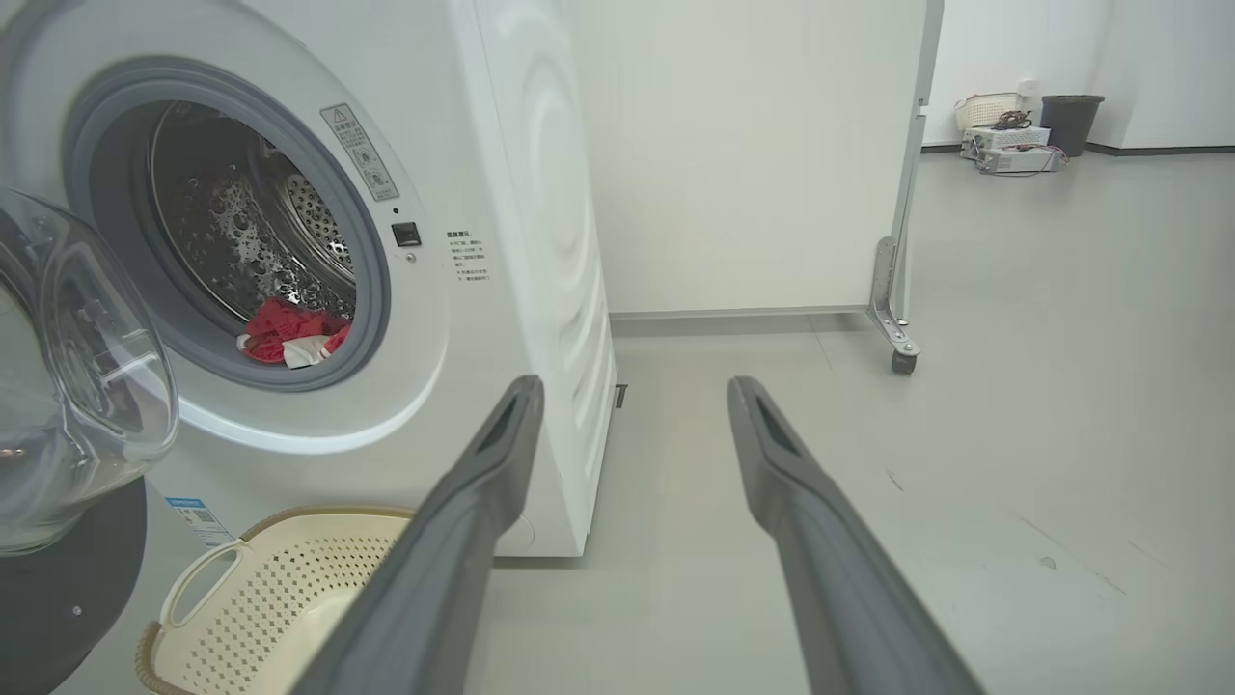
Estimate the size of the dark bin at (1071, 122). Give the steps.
Physical span ≈ 26.6 cm
Edge pixels: (1071, 95), (1071, 156)
Apparent span = 156 - 95 = 61 px
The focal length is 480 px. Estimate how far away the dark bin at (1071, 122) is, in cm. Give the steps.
Distance from the camera = focal length * physical span / apparent span = 480 * 26.6 / 61 = 209.3 cm
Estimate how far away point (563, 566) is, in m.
0.64
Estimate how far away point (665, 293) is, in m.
1.03
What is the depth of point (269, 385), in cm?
51.9
